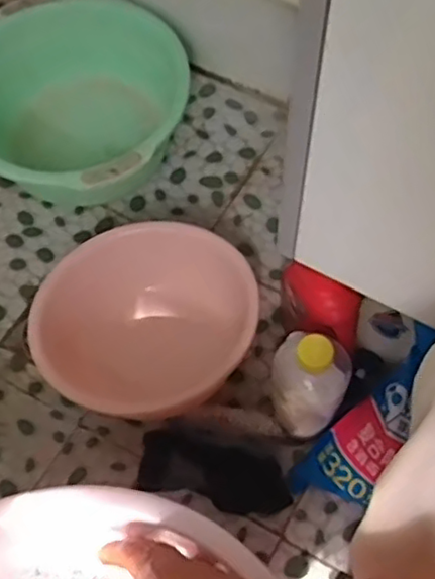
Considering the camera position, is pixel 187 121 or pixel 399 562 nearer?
pixel 399 562

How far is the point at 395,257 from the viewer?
45.4 centimetres

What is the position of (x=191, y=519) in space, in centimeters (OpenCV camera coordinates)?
(-1.8, 15.8, 45.1)

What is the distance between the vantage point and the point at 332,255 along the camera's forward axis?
0.49 m

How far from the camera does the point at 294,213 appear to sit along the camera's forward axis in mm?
479

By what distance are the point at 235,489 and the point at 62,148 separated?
23.05 inches

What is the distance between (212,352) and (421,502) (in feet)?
1.50

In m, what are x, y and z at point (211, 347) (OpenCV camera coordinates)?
(-0.007, 0.072, 0.828)

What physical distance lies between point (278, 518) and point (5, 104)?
0.70 metres

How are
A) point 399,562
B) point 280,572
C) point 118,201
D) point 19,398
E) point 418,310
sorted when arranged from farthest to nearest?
point 118,201 → point 19,398 → point 280,572 → point 418,310 → point 399,562

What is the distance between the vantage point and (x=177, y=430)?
809 millimetres

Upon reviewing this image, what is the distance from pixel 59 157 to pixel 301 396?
1.840 feet

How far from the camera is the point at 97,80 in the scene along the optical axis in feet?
3.37

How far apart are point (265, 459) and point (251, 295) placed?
0.20 meters

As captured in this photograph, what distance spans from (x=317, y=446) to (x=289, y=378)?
0.341 feet

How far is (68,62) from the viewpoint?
3.329 feet

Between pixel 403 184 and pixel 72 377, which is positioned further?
pixel 72 377

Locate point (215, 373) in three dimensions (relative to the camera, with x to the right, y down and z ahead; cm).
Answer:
(-0.2, 10.1, 80.1)

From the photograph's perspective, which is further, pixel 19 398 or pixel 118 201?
pixel 118 201

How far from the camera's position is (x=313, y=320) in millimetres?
763

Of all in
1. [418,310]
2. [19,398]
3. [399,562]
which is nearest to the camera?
[399,562]

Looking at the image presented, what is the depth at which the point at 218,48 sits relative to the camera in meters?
0.99

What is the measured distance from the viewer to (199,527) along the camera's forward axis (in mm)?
451
